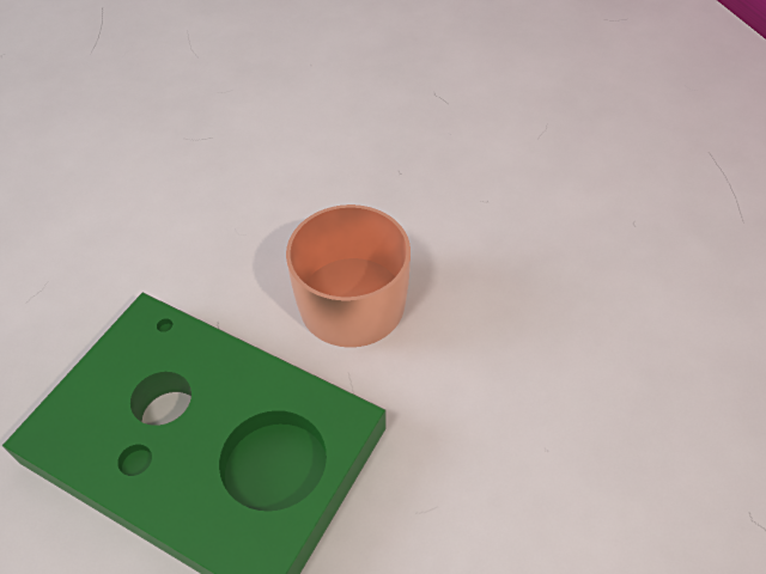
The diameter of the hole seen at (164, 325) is 0.3 inches.
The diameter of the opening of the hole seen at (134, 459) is 0.6 inches.
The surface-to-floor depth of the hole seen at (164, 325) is 0.2 inches.
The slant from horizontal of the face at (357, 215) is 90°.
